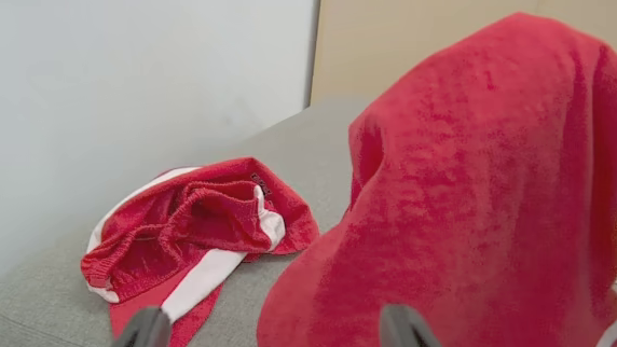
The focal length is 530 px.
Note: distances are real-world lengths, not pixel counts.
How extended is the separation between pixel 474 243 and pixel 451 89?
0.182ft

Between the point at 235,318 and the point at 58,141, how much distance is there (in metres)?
0.517

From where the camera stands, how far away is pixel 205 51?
3.656 ft

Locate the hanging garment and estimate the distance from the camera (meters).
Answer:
(477,223), 0.193 meters

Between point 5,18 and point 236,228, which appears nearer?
point 236,228

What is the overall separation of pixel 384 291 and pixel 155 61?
85.9cm

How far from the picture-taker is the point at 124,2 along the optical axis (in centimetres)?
86.8

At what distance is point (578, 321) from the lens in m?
0.209

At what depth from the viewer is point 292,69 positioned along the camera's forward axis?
5.154ft

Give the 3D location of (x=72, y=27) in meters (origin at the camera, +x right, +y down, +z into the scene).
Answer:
(-0.336, -0.207, 0.770)

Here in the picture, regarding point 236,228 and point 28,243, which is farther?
point 28,243

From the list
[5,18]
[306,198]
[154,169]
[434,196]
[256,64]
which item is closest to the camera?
[434,196]

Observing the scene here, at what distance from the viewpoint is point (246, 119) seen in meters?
1.360

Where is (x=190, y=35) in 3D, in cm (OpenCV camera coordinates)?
(-22.7, -26.0, 105.3)

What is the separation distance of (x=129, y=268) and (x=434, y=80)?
0.310 meters

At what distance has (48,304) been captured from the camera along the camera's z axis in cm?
40.9

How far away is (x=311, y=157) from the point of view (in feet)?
2.235

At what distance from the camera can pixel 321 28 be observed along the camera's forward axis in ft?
5.146
